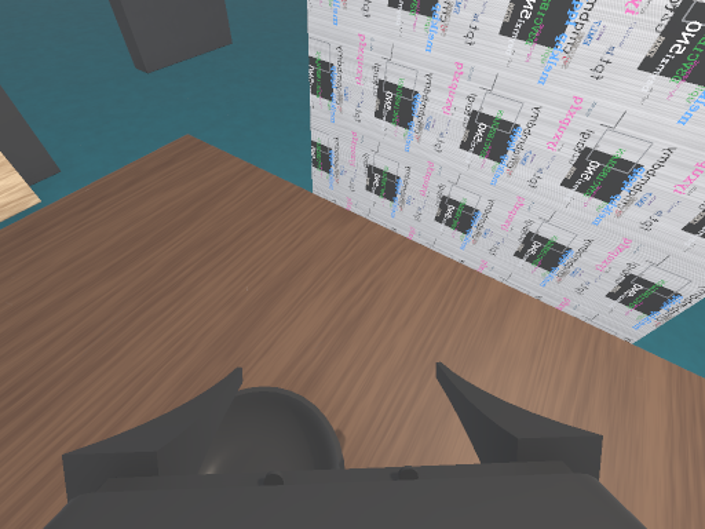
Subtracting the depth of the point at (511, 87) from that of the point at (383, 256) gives -125mm.
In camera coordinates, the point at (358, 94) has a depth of 569mm.
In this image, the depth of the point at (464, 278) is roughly 308mm.
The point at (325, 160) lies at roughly 708mm from the camera.
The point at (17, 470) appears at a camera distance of 195mm.
